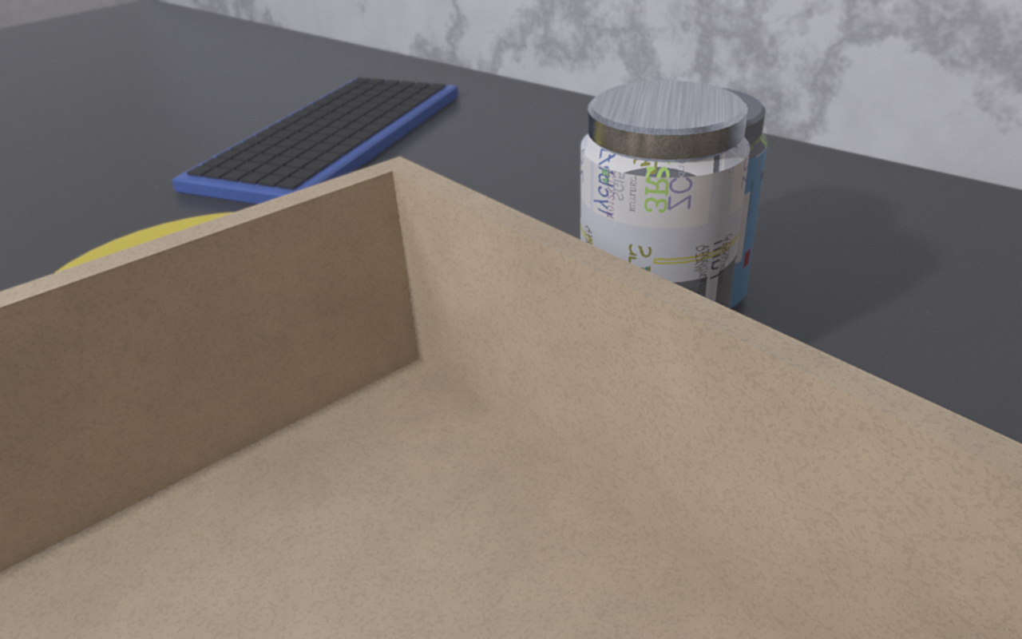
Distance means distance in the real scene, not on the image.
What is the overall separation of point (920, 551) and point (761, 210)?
40.3 centimetres

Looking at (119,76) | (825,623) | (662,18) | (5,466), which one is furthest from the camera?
(119,76)

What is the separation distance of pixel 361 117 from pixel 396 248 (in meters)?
0.416

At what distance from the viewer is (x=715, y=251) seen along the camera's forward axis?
36.4 centimetres

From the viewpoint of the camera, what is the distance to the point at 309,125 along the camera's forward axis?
0.766 m

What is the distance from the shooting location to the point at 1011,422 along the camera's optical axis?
0.392 meters

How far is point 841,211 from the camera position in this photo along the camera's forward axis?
59.3 cm

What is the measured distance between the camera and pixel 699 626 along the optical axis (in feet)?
0.988

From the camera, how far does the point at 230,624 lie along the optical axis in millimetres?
312

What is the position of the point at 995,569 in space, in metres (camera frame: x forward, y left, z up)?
(0.218, -0.135, -0.070)

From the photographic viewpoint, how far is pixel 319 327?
39.9cm

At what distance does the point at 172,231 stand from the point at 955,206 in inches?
23.29

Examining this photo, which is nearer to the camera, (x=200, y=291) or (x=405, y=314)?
(x=200, y=291)

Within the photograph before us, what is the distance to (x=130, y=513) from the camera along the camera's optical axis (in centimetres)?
36.4

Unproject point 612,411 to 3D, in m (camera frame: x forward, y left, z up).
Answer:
(0.328, -0.042, -0.039)

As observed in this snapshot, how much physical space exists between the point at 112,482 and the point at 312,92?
0.648 meters

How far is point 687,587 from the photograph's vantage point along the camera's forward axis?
1.037 ft

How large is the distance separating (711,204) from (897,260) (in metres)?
0.250

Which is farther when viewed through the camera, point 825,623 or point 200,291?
point 200,291

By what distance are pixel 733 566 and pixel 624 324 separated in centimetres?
10.5

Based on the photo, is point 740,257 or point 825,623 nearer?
point 825,623

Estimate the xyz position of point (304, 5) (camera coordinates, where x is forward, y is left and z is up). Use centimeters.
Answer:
(112.7, 29.8, 45.2)

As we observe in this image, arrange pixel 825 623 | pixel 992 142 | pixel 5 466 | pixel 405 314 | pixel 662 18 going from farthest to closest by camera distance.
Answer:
pixel 662 18
pixel 992 142
pixel 405 314
pixel 5 466
pixel 825 623
